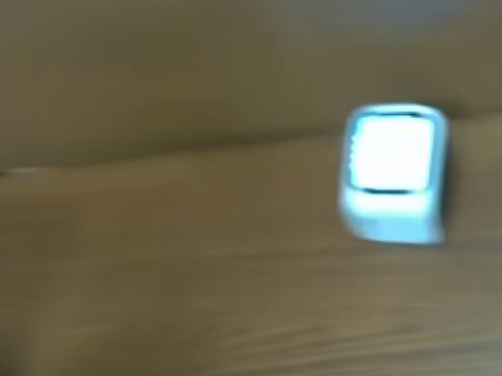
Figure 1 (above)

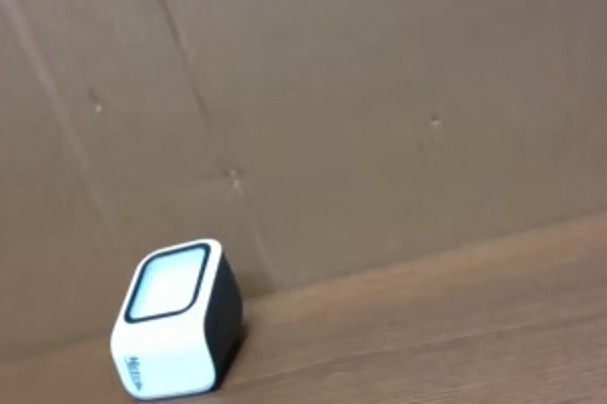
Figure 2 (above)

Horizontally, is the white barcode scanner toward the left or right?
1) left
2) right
1

